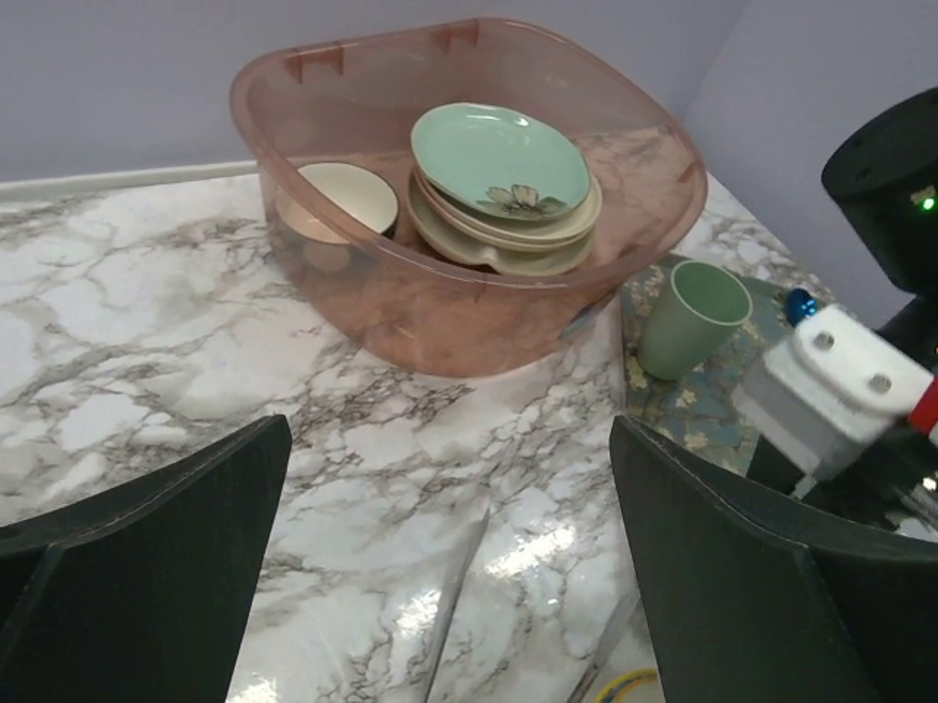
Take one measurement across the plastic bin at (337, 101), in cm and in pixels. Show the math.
True span ≈ 40.9 cm
Edges: (268, 232), (701, 160)
Span in the image = √((701 − 268)² + (232 − 160)²) = 439 px
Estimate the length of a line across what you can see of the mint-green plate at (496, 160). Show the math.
True span ≈ 19.6 cm
Edges: (411, 133), (588, 191)
Span in the image = √((588 − 411)² + (191 − 133)²) = 186 px
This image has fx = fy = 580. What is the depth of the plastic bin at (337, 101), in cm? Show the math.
Distance from the camera = focal length × true span / span in the image = 580 × 40.9 / 439 = 54.0 cm
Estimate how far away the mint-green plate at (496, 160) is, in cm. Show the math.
Distance from the camera = focal length × true span / span in the image = 580 × 19.6 / 186 = 61.1 cm
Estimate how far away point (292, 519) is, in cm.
41.1
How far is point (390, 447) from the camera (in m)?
0.46
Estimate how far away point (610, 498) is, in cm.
48.8
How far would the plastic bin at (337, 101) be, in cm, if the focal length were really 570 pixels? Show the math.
Distance from the camera = focal length × true span / span in the image = 570 × 40.9 / 439 = 53.1 cm
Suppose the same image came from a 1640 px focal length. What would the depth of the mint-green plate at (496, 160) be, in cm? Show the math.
Distance from the camera = focal length × true span / span in the image = 1640 × 19.6 / 186 = 172.8 cm
